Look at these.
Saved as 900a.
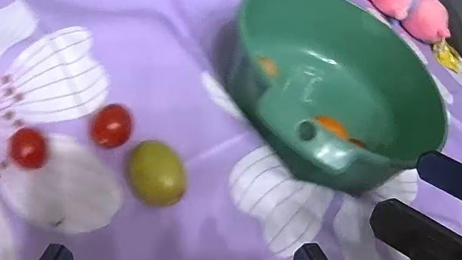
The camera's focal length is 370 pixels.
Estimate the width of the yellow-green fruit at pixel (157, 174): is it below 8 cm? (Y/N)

Y

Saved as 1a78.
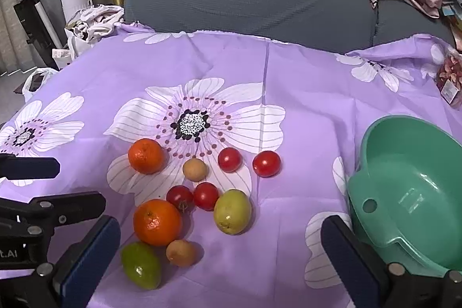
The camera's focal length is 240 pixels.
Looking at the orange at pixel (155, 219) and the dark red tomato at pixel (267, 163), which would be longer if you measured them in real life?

the orange

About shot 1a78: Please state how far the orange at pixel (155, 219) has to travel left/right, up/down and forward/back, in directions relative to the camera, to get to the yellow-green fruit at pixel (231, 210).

right 6.6 cm / up 0.5 cm / forward 1.5 cm

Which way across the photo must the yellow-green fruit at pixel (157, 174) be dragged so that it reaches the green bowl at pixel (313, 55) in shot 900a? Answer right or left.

right

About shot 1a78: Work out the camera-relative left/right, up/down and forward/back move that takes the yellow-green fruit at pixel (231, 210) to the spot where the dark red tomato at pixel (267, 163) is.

right 3.9 cm / up 3.9 cm / forward 4.8 cm

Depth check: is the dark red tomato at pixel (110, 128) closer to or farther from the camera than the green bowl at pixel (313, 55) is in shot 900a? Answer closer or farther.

closer

